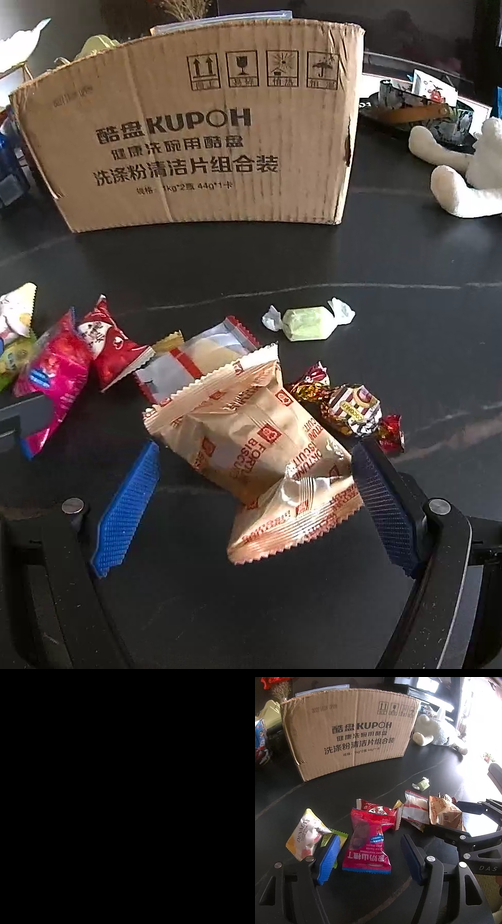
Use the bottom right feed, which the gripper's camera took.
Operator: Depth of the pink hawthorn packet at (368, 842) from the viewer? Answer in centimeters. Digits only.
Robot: 11.9
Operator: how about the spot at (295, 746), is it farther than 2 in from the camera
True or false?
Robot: true
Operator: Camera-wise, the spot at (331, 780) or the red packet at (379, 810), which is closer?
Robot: red packet at (379, 810)
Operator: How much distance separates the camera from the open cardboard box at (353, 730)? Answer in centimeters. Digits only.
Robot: 15.4
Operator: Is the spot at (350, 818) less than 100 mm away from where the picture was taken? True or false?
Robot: false
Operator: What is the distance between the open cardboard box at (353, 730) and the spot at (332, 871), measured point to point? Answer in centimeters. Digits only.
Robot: 20.0
